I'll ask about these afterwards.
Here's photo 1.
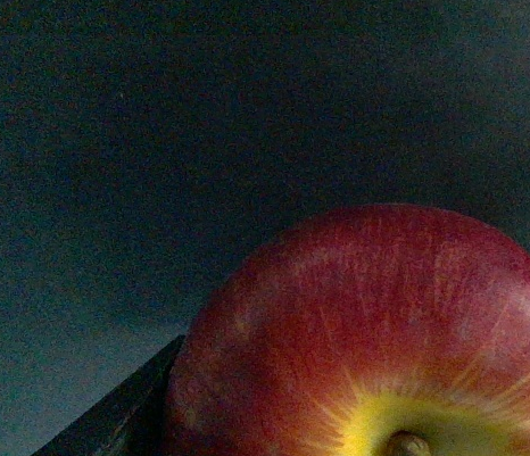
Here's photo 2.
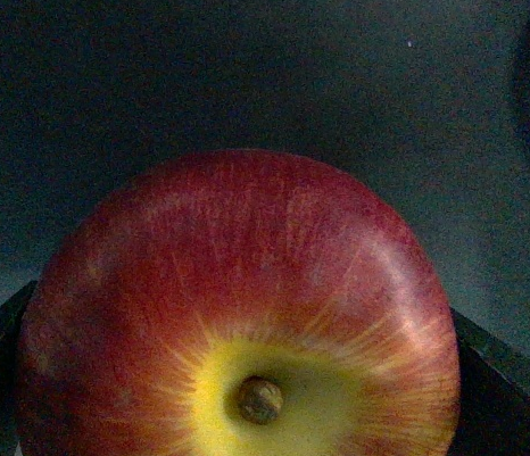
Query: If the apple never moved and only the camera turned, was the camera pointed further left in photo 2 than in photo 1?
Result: No.
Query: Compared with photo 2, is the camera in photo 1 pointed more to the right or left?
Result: Left.
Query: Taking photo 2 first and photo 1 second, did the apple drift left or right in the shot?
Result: Right.
